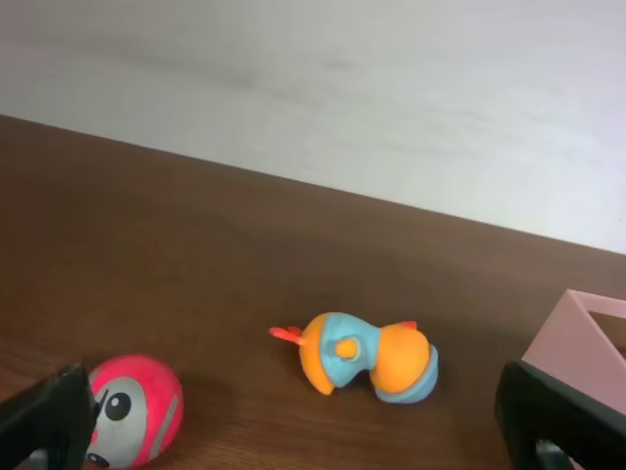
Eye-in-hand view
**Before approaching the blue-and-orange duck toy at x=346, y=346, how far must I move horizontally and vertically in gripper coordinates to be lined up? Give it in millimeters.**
31 to the right, 118 down

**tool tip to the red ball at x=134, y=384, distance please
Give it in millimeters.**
154

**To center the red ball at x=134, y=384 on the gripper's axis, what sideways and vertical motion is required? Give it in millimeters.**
84 to the left, 92 down

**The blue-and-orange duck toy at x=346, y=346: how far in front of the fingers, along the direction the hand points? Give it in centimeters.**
15.0

